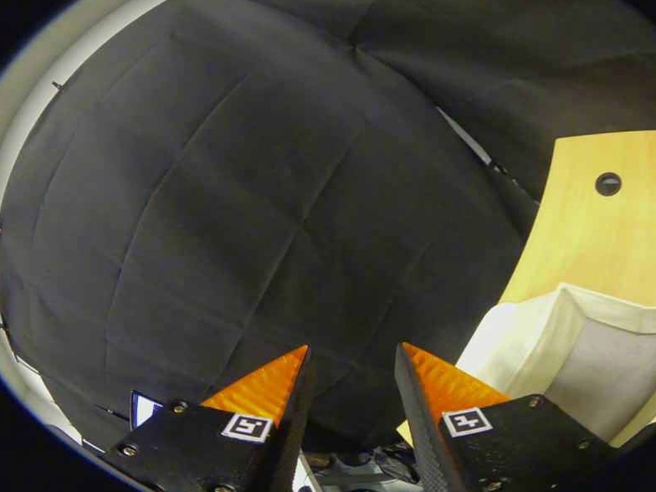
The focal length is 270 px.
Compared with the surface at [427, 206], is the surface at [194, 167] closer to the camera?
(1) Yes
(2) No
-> 1
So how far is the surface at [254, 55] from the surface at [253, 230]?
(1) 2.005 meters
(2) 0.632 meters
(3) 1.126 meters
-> 2
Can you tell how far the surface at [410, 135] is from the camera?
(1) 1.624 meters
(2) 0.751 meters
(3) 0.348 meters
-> 2
